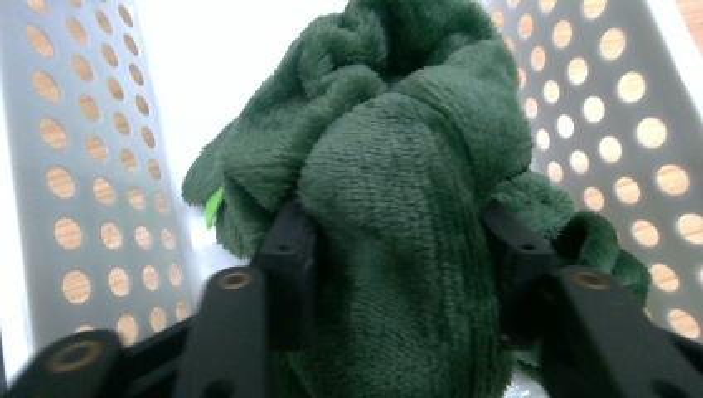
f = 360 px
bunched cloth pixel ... (x=398, y=208)
